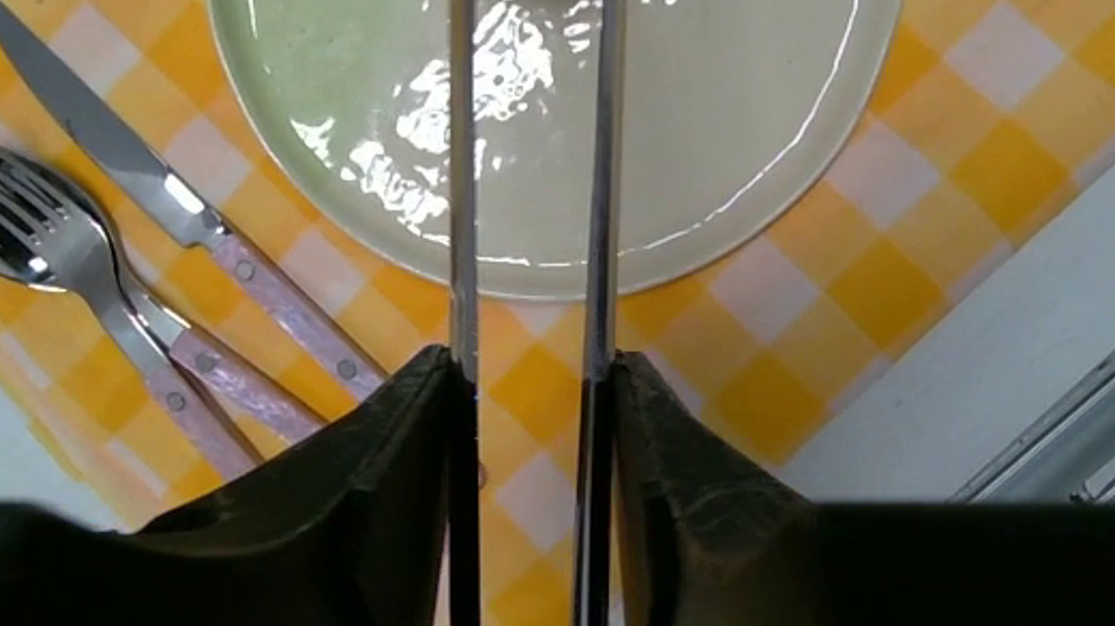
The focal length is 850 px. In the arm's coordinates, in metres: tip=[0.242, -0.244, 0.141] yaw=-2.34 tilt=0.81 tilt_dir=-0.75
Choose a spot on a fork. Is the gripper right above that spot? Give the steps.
Fork: at (24, 213)
Spot straight below the gripper: (562, 300)
Gap right in the image ~ -0.171 m
Gap up in the image ~ 0.028 m
Image right, in the arm's axes = (cos(yaw), sin(yaw)) = (cos(-2.34), sin(-2.34)) = (-0.696, -0.718)
Image up, in the arm's axes = (-sin(yaw), cos(yaw)) = (0.718, -0.696)
Move = gap right * image right + gap up * image up = -0.171 * (-0.696, -0.718) + 0.028 * (0.718, -0.696) = (0.139, 0.103) m
Goal = tip + move = (0.242, -0.244) + (0.139, 0.103) = (0.381, -0.141) m
Distance to move = sqrt(0.139**2 + 0.103**2) = 0.173 m
Lined up (within 0.02 m)? 0.173 >= 0.02, so no
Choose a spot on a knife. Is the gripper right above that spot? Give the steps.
Knife: at (121, 159)
Spot straight below the gripper: (562, 300)
Gap right in the image ~ -0.146 m
Gap up in the image ~ 0.045 m
Image right, in the arm's axes = (cos(yaw), sin(yaw)) = (cos(-2.34), sin(-2.34)) = (-0.696, -0.718)
Image up, in the arm's axes = (-sin(yaw), cos(yaw)) = (0.718, -0.696)
Move = gap right * image right + gap up * image up = -0.146 * (-0.696, -0.718) + 0.045 * (0.718, -0.696) = (0.134, 0.074) m
Goal = tip + move = (0.242, -0.244) + (0.134, 0.074) = (0.376, -0.170) m
Distance to move = sqrt(0.134**2 + 0.074**2) = 0.153 m
Lined up (within 0.02 m)? 0.153 >= 0.02, so no
